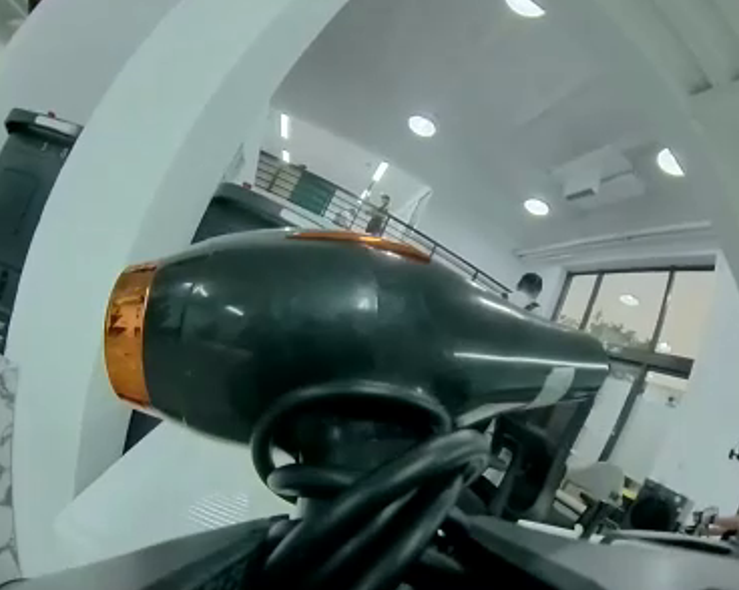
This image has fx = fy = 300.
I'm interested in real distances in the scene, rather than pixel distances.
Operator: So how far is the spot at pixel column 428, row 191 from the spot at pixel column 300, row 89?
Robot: about 3.1 meters
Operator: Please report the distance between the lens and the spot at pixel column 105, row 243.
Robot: about 0.4 meters
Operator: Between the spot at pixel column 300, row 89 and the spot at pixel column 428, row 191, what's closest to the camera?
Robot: the spot at pixel column 300, row 89
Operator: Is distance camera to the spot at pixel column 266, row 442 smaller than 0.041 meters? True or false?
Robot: false
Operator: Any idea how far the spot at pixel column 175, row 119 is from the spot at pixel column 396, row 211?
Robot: about 6.4 meters
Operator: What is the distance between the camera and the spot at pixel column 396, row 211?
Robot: about 6.6 meters
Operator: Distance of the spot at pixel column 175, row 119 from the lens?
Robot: about 0.5 meters
